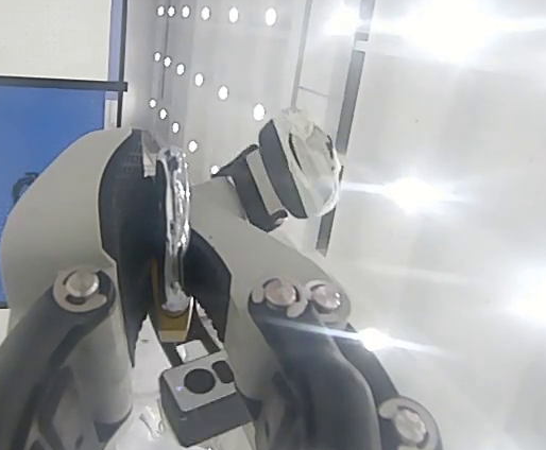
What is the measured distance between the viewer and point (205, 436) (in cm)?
28.6

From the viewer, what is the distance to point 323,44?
5.480 meters

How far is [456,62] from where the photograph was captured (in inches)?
154.38

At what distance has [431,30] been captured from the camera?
161.36 inches

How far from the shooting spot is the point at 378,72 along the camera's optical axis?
463.2cm

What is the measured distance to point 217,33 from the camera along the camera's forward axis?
727.3 cm

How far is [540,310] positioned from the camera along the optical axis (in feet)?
11.507

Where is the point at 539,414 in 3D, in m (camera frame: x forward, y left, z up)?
(3.525, -1.637, -1.172)

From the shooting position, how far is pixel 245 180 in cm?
30.5

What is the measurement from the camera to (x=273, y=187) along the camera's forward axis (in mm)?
299

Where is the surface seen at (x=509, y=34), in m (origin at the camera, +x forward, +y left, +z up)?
(3.538, -1.553, 1.259)
